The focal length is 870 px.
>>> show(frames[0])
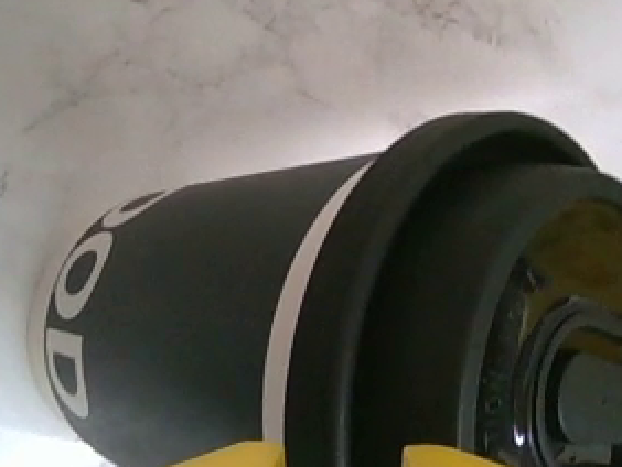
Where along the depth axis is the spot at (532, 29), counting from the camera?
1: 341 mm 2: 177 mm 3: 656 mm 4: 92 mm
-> 1
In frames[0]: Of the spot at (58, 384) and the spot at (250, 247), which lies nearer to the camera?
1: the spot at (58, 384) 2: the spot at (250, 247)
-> 2
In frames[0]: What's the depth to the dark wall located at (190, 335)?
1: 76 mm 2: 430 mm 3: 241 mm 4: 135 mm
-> 4
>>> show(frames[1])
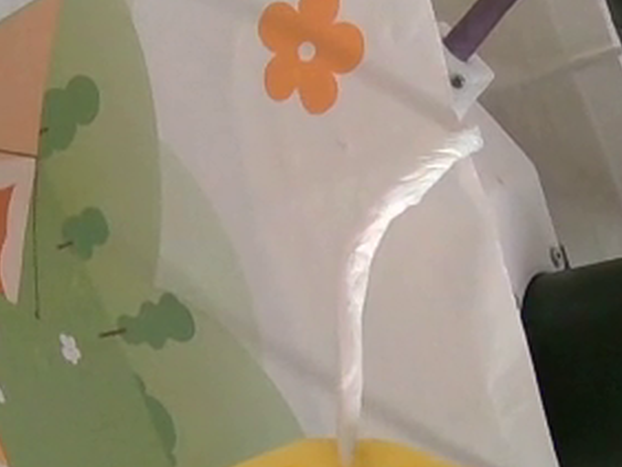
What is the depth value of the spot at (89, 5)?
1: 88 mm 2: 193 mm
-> 2
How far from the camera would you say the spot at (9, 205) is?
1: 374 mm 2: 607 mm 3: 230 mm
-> 3
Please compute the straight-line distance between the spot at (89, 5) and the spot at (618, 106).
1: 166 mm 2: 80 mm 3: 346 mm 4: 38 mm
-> 1
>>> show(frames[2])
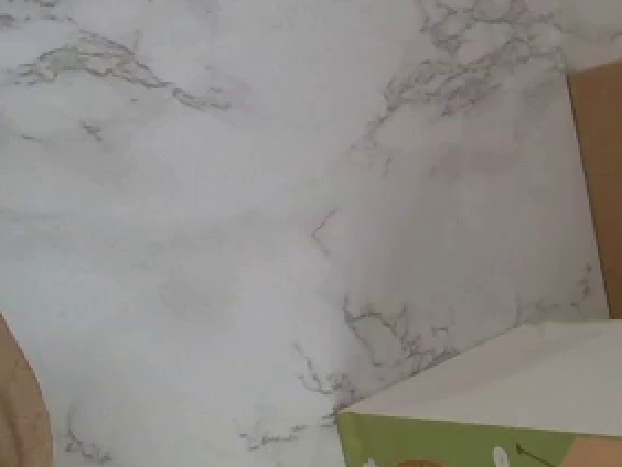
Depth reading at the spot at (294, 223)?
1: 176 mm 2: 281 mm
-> 2
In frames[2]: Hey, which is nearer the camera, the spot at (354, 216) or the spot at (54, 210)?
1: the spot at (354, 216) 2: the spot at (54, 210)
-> 2
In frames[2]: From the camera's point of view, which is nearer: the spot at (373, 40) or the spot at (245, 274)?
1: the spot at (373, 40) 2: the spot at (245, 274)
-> 2
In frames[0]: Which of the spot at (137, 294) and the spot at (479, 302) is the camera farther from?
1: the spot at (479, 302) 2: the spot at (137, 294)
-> 2
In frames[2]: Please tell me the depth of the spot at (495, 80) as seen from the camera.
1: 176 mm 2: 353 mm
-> 2
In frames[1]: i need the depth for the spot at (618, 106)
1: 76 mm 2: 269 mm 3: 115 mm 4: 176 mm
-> 2
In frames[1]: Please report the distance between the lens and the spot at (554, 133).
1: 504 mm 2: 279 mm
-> 2
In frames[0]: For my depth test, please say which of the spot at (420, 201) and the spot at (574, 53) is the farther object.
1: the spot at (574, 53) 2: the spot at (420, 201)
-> 1
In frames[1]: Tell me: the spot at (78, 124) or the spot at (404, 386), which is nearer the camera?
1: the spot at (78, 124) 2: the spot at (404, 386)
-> 2
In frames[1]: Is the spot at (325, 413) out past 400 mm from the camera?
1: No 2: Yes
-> 1
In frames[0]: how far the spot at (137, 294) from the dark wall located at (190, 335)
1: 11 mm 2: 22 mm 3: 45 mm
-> 2
